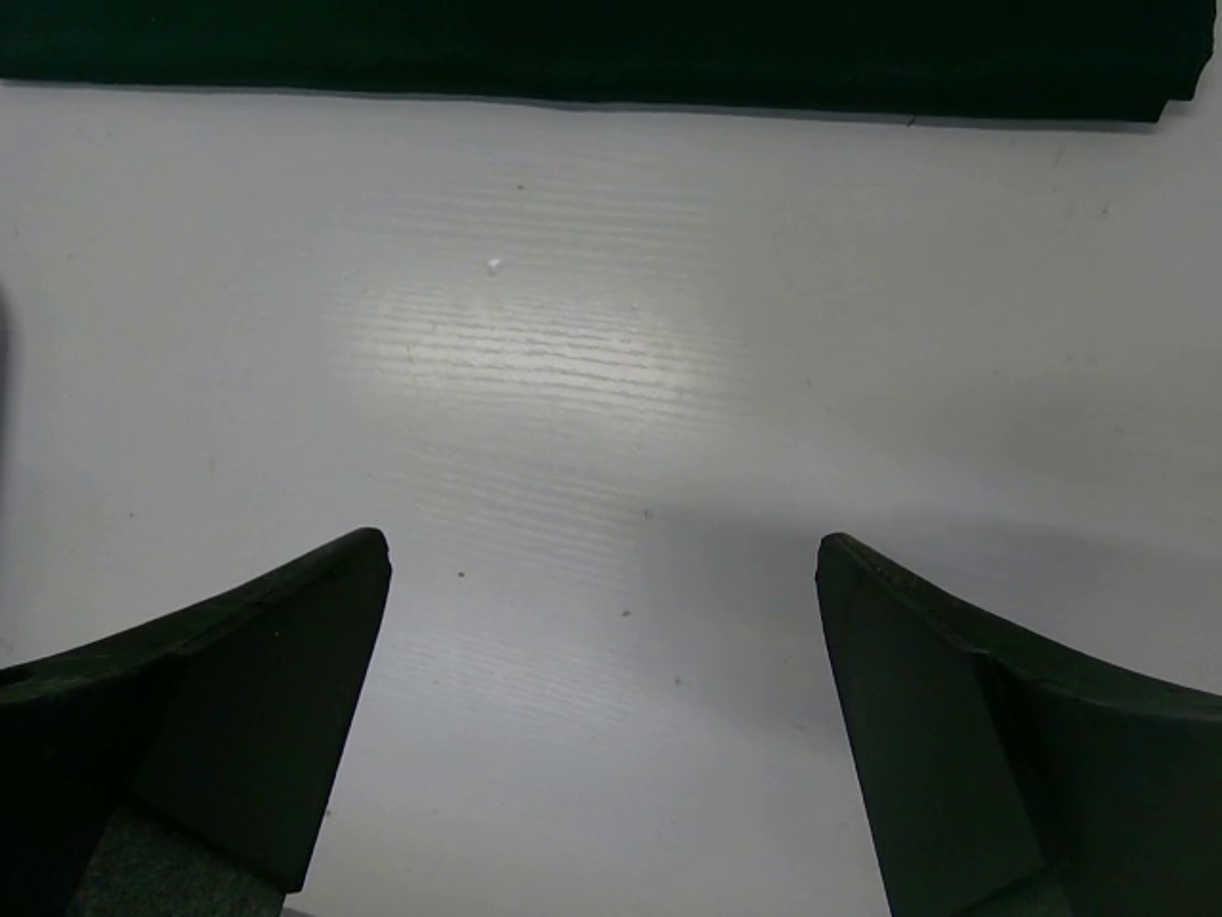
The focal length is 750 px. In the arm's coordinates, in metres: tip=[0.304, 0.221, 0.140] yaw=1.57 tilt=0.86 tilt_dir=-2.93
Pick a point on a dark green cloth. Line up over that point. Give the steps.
Dark green cloth: pixel (1003, 58)
Spot straight below the gripper: (696, 495)
Offset right in the picture ≈ 0.097 m
Offset up in the picture ≈ 0.138 m
Picture right, in the arm's axes = (cos(yaw), sin(yaw)) = (cos(1.57), sin(1.57)) = (0.001, 1.000)
Picture up, in the arm's axes = (-sin(yaw), cos(yaw)) = (-1.000, 0.001)
Move = offset right × picture right + offset up × picture up = 0.097 × (0.001, 1.000) + 0.138 × (-1.000, 0.001) = (-0.138, 0.097) m
Target = tip + move = (0.304, 0.221) + (-0.138, 0.097) = (0.166, 0.318) m
Length of the move = √((-0.138)² + 0.097²) = 0.169 m
Already lined up (within 0.02 m)? 0.169 ≥ 0.02, so no
